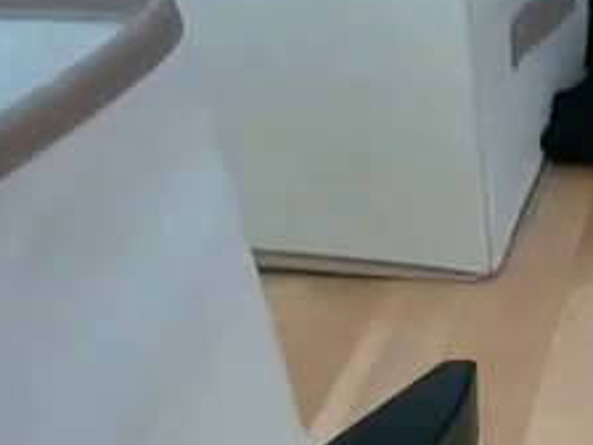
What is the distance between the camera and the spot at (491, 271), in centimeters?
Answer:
43.1 cm
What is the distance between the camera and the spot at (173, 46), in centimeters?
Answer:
19.9 cm
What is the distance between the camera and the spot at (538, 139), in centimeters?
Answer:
49.1 cm
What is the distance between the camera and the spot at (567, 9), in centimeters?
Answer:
52.5 cm
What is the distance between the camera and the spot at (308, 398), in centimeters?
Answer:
39.5 cm
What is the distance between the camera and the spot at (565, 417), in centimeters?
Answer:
33.7 cm
